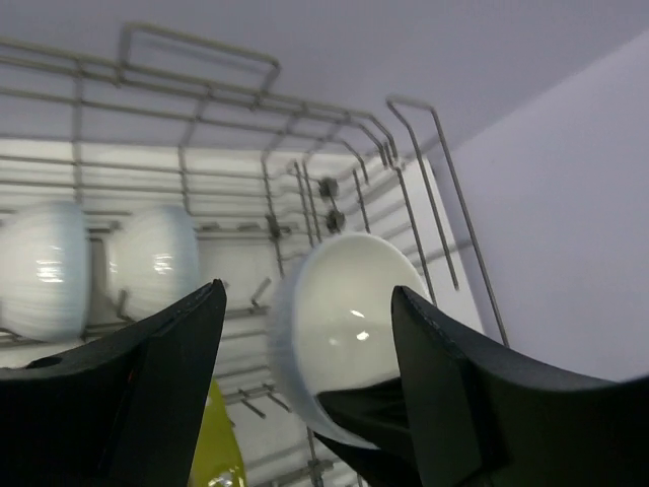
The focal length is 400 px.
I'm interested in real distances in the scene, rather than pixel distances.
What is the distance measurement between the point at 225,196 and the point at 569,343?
1.968 feet

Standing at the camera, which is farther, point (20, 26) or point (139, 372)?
point (20, 26)

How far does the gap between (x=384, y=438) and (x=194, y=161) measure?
1.361 ft

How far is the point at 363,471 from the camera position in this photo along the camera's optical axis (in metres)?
0.20

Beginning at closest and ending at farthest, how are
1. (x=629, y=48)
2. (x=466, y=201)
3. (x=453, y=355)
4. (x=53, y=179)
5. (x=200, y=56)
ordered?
(x=453, y=355) → (x=200, y=56) → (x=53, y=179) → (x=629, y=48) → (x=466, y=201)

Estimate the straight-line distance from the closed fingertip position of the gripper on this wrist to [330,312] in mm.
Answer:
107

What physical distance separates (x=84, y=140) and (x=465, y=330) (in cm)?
46.6

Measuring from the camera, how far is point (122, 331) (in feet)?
0.32

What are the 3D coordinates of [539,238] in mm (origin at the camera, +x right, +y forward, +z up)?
(373, 679, 13)

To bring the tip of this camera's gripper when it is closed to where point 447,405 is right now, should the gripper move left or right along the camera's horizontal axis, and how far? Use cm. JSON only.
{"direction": "right", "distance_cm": 3.2}

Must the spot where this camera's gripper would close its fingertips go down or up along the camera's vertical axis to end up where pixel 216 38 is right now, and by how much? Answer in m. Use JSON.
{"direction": "up", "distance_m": 0.196}

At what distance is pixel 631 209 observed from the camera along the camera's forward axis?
57.1 cm

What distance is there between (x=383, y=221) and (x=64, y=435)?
0.62m

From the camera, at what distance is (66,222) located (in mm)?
298

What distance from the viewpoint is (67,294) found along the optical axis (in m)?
0.29

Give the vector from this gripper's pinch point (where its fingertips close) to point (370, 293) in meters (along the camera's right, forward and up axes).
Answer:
(0.036, 0.105, -0.013)

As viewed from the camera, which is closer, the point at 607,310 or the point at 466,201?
the point at 607,310

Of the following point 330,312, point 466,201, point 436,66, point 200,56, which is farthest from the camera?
point 466,201

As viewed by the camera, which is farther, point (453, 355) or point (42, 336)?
point (42, 336)

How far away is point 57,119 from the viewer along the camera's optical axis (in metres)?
0.39

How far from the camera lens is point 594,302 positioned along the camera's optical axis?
0.62 metres

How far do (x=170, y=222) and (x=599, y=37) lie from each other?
0.58 m

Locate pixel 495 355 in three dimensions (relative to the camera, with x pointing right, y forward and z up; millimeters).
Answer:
(36, 82, -23)

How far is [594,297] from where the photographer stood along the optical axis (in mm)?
619

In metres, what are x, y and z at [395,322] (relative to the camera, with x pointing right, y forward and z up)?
(0.027, 0.146, -0.028)

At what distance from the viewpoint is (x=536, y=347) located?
0.70m
